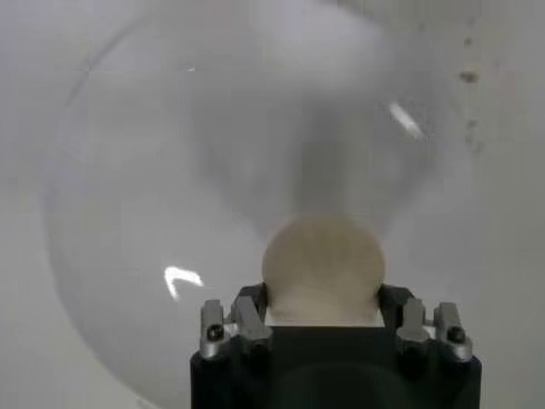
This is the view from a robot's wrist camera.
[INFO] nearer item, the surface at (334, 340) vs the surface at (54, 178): The surface at (334, 340).
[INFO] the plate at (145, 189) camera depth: 11.1 inches.
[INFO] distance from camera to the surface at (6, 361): 11.4 inches.
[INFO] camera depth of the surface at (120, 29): 11.1 inches.
